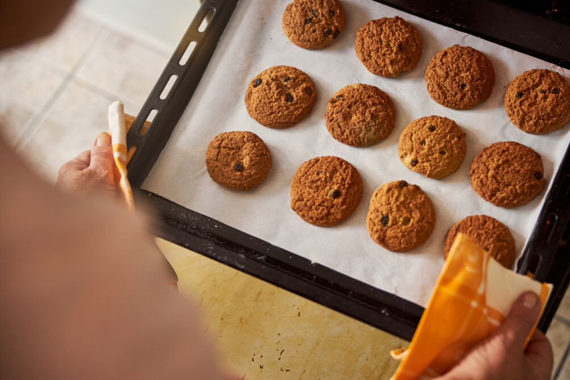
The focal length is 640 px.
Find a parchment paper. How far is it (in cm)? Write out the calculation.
Pixel: (313, 137)
Edge pixels: (187, 110), (551, 175)
Size in the image = sqrt((551 - 187)^2 + (175 - 110)^2) = 370 px
True size: about 37.2 cm
Depth = focal length * true size / size in the image = 640 * 37.2 / 370 = 64.3 cm
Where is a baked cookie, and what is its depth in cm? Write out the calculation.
Pixel: (326, 191)
Edge pixels: (292, 209), (357, 171)
Size in the image = sqrt((357 - 292)^2 + (209 - 171)^2) = 75 px
True size: about 7.3 cm
Depth = focal length * true size / size in the image = 640 * 7.3 / 75 = 62.3 cm
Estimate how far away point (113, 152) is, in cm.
60.7
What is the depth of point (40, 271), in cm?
29.7
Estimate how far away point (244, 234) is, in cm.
60.0
